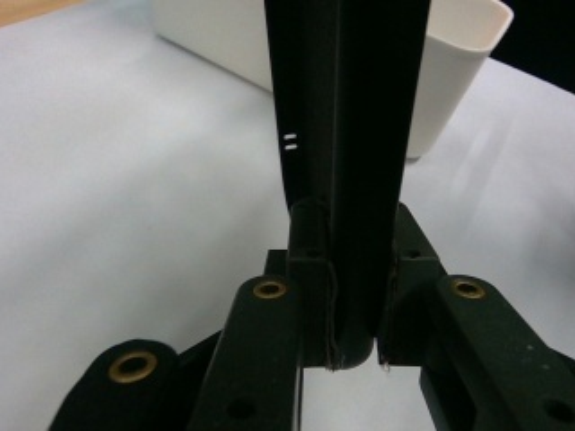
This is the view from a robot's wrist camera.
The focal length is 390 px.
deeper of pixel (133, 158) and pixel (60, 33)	pixel (60, 33)
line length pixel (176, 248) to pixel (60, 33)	9.8 inches
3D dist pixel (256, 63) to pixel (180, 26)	3.0 inches
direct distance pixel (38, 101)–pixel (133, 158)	3.5 inches
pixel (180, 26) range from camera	12.8 inches
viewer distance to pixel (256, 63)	12.0 inches
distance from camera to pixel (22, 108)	10.9 inches
